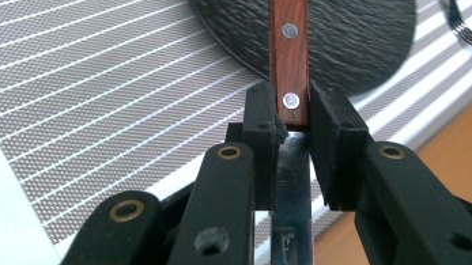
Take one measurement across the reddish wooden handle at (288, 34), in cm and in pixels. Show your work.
True span ≈ 1.4 cm
Endpoints: (269, 34), (306, 34)
Apparent span = 306 − 269 = 37 px
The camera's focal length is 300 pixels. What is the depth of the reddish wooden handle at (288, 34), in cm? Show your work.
Distance = focal length × true span ÷ apparent span = 300 × 1.4 ÷ 37 = 11.4 cm
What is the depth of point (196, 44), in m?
0.210
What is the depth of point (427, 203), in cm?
5.6
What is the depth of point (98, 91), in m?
0.180
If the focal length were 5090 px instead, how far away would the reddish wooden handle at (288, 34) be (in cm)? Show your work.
Distance = focal length × true span ÷ apparent span = 5090 × 1.4 ÷ 37 = 192.6 cm
